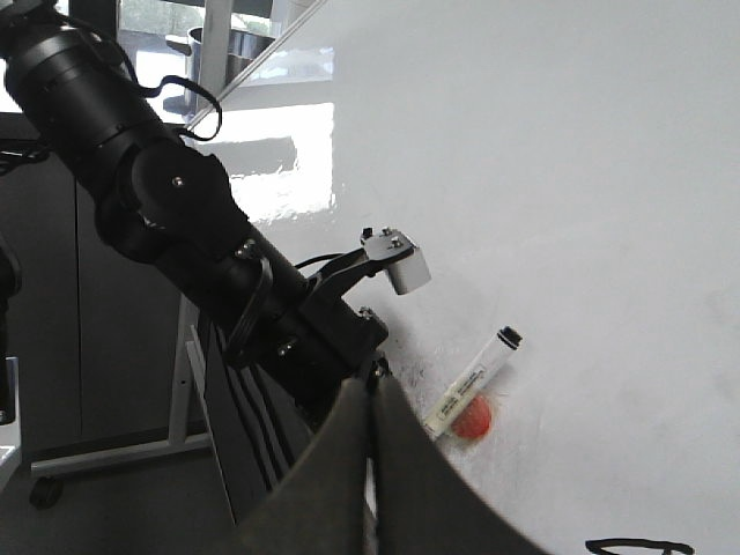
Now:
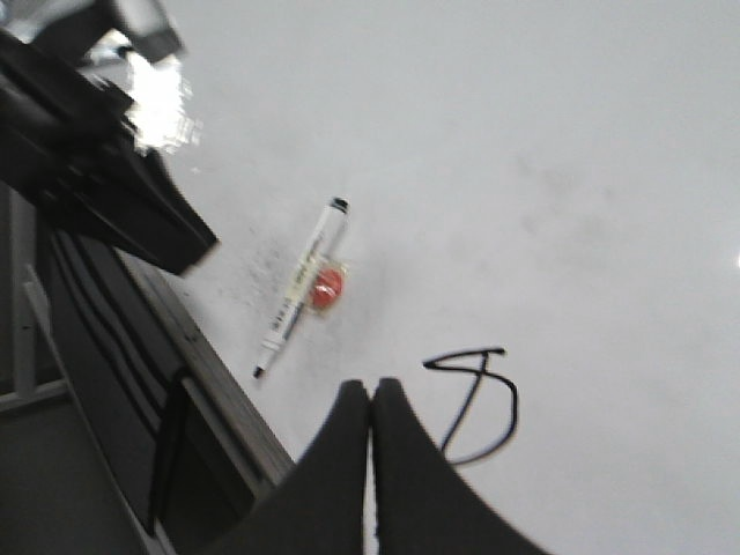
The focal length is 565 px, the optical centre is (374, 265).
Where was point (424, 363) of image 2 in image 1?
[589, 545]
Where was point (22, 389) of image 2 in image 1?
[174, 439]
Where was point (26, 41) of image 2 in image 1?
moved
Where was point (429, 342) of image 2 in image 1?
[595, 517]
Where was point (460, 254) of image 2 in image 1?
[638, 413]
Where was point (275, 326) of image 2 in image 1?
hidden
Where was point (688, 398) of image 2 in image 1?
out of view
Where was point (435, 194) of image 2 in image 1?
[607, 334]
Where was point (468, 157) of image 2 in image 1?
[651, 296]
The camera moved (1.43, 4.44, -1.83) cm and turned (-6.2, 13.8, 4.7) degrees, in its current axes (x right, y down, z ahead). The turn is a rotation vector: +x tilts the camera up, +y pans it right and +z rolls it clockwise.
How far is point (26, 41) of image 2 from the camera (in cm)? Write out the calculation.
Match in image 1: it moved, so can't triangulate
Depth ≈ 27.8 cm
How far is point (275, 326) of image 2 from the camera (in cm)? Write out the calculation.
Match in image 1: hidden, so can't triangulate
Depth ≈ 40.8 cm
